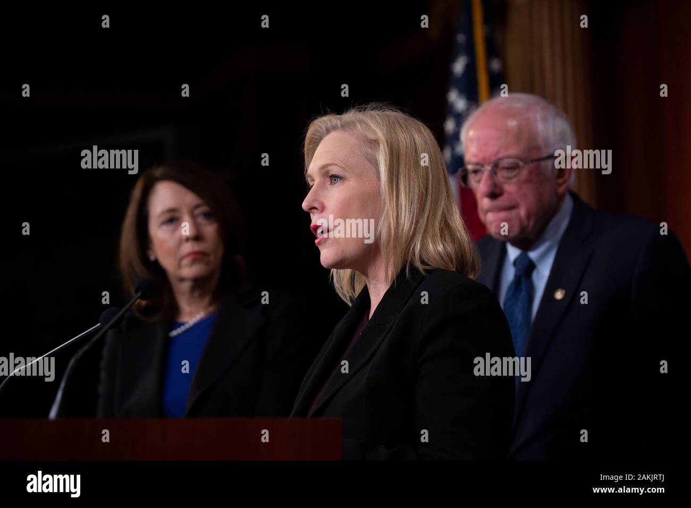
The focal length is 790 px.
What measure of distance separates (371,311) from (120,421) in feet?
2.34

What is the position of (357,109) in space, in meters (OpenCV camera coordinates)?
(0.03, -0.39, 2.15)

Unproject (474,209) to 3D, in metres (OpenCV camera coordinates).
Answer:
(0.61, -0.21, 3.72)

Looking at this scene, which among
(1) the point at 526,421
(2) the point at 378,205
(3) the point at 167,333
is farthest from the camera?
(3) the point at 167,333

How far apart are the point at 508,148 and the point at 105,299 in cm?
186

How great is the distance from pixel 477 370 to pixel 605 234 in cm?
122

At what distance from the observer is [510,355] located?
1.55 metres

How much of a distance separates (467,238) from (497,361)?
381 mm

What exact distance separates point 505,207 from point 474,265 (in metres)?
0.94

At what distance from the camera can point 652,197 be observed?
3.62m

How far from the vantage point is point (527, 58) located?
4.00 meters

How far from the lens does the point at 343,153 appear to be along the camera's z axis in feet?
6.09

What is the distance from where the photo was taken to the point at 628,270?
2432 mm

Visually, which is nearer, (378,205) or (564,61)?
(378,205)

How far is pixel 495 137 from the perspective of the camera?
2.79 meters

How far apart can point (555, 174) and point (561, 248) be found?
0.30m

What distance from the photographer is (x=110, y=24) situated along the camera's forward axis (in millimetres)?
5609

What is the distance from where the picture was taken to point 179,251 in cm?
283

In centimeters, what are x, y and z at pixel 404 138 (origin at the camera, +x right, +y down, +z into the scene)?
(14, -27, 185)

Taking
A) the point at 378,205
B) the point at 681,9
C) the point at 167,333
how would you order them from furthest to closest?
1. the point at 681,9
2. the point at 167,333
3. the point at 378,205

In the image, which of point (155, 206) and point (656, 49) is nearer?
point (155, 206)

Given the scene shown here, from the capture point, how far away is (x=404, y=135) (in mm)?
1861

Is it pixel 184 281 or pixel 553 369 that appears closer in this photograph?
pixel 553 369
